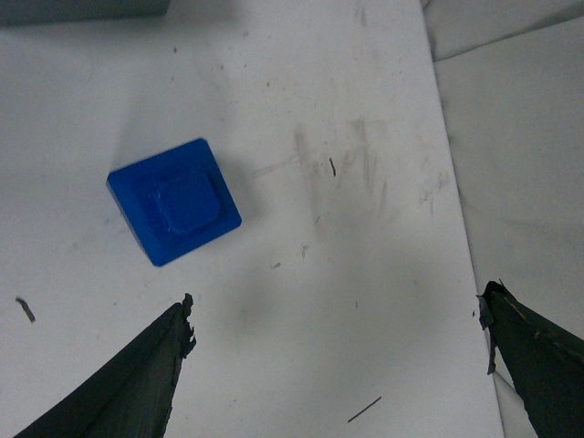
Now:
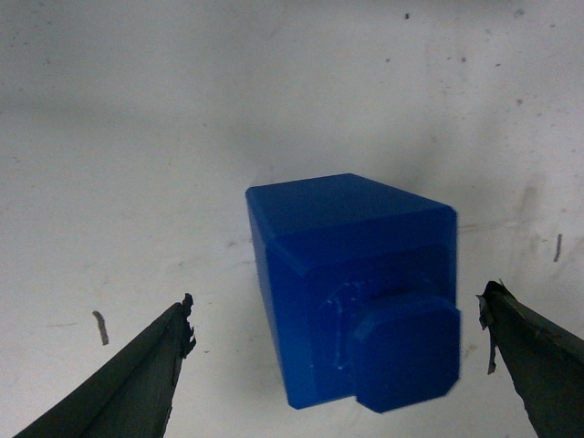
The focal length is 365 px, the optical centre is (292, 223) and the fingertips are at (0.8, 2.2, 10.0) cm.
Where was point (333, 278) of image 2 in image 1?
[146, 184]
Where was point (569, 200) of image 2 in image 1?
[326, 135]
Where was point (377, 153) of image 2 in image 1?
[187, 136]
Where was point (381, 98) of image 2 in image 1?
[177, 102]
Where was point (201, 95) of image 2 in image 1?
[52, 126]
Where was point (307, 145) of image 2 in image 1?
[138, 142]
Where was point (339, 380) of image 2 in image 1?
[171, 237]
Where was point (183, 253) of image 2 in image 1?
[73, 236]
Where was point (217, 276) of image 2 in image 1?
[105, 246]
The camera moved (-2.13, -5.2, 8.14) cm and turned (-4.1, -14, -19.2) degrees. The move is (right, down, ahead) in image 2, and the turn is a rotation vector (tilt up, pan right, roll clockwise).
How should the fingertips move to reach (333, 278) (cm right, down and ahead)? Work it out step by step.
Same point in image 1: (146, 184)
Lens distortion: small
Without the rotation = (146, 184) rotated by (4.1, 14, 19.2) degrees = (263, 131)
Shift in y = 131 - 278 = -147 px
Pixels from centre = 131 - 223 = -92 px
Depth = (focal length * move down - pixels from centre * move ahead) / shift = (365 * (-5.2) - (-92) * 8.14) / (-147) = (-1898 - (-748.88)) / (-147) = -1149.12 / (-147) = 7.8 cm
Right of the camera = (x - centre x) * depth / focal length = (333 - 292) * 7.8 / 365 = 0.9 cm
Down from the camera = (y - centre y) * depth / focal length = (278 - 223) * 7.8 / 365 = 1.2 cm
Offset = (right, down, depth) - fingertips = (0.9, 1.2, 7.8) - (0.8, 2.2, 10.0) = (0.1, -1.0, -2.2) cm
Between the fingers? no
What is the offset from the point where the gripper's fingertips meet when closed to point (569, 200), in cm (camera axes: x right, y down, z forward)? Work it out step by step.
Same point in image 1: (326, 135)
Lens distortion: small
Without the rotation = (326, 135) rotated by (4.1, 14, 19.2) degrees = (455, 134)
Shift in x = 455 - 569 = -114 px
Pixels from centre = 455 - 292 = 163 px
Depth = (focal length * move right - pixels from centre * move ahead) / shift = (365 * (-2.13) - 163 * 8.14) / (-114) = (-777.45 - 1326.82) / (-114) = -2104.27 / (-114) = 18.5 cm
Right of the camera: about 14.3 cm
Down from the camera: about -1.2 cm
Offset = (right, down, depth) - fingertips = (14.3, -1.2, 18.5) - (0.8, 2.2, 10.0) = (13.5, -3.4, 8.5) cm
Between the fingers? no
